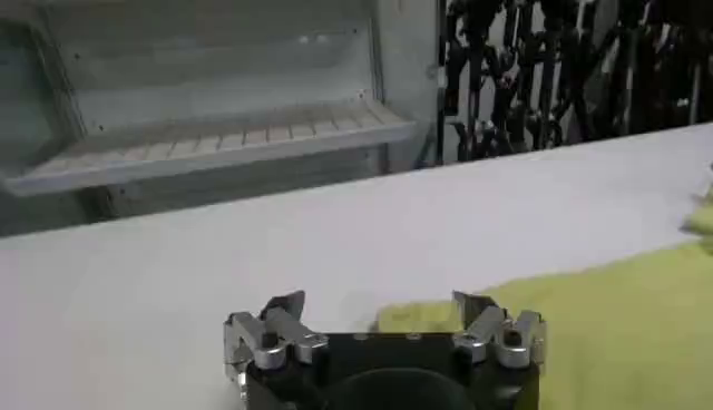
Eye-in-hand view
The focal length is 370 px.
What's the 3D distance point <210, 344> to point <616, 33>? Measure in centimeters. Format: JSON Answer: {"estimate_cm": 145.4}
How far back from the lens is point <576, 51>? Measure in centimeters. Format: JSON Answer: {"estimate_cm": 118.6}
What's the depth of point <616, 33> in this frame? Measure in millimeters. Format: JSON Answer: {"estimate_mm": 1160}
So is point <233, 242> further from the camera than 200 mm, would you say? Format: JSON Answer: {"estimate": true}
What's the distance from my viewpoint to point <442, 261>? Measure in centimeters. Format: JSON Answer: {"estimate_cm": 30.0}
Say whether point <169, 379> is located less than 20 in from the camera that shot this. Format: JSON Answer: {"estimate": true}
